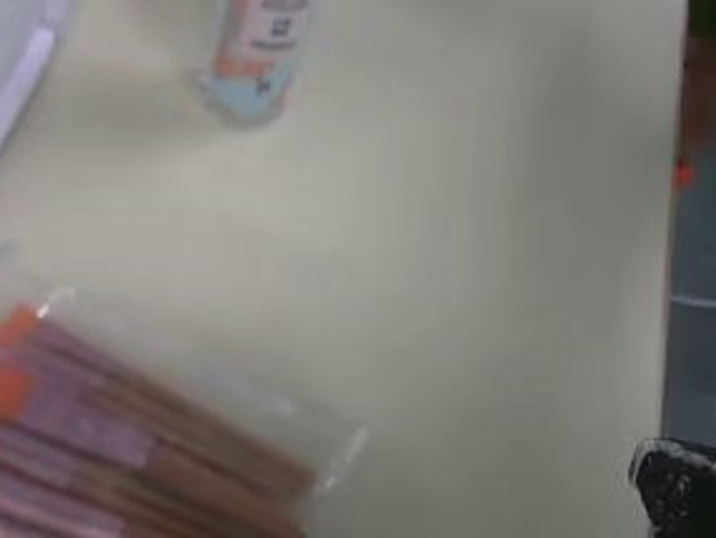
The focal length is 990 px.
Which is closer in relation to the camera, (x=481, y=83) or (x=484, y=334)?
(x=484, y=334)

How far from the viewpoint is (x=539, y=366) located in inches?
12.91

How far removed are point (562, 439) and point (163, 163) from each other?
15.8 cm

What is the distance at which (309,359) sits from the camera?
0.305 meters

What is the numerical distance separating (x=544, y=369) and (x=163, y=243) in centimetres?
12.9

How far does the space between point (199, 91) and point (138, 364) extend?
116 mm

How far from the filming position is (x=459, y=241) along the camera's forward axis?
0.350 metres

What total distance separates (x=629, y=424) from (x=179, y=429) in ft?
0.477

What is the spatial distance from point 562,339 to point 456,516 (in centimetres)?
7.9

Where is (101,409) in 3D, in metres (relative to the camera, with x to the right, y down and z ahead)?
(-0.072, 0.039, 0.268)

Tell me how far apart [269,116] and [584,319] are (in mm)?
128

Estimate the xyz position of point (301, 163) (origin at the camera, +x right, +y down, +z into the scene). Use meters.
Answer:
(-0.020, -0.036, 0.351)

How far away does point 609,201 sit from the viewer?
0.382m

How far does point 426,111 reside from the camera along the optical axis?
1.256 feet

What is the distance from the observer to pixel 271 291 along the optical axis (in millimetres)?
316

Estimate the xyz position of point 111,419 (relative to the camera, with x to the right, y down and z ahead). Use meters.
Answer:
(-0.069, 0.041, 0.267)

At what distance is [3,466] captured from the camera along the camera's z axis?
0.823 ft

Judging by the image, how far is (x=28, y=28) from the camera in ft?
1.049

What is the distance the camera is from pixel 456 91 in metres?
0.393

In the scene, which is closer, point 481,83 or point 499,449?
point 499,449
